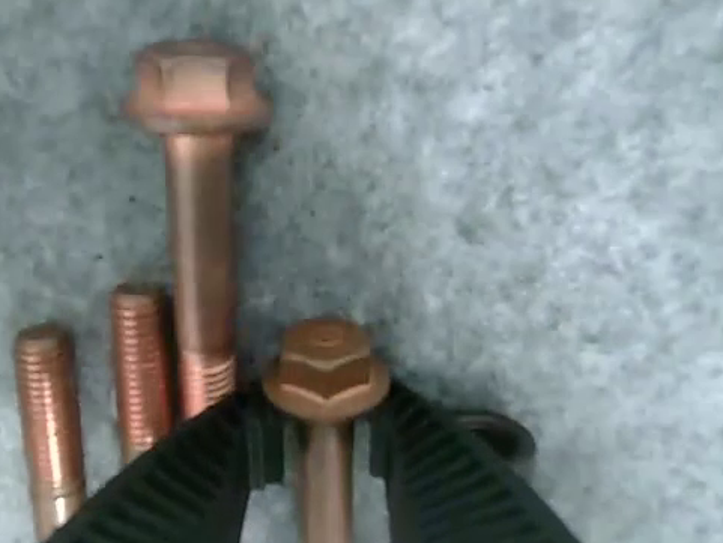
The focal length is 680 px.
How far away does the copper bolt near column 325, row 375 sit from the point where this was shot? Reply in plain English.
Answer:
The distance between the lens and the copper bolt near column 325, row 375 is 100 millimeters.
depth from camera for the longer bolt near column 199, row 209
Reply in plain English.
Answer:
Seen from the camera, the longer bolt near column 199, row 209 lies at a depth of 96 millimeters.
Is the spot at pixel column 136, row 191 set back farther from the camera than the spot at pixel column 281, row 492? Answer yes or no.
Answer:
No.
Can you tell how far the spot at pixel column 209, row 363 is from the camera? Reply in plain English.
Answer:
The distance between the lens and the spot at pixel column 209, row 363 is 108 millimeters.
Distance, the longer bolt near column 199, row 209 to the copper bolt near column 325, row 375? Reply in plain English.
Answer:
As the crow flies, the longer bolt near column 199, row 209 to the copper bolt near column 325, row 375 is 30 millimeters.
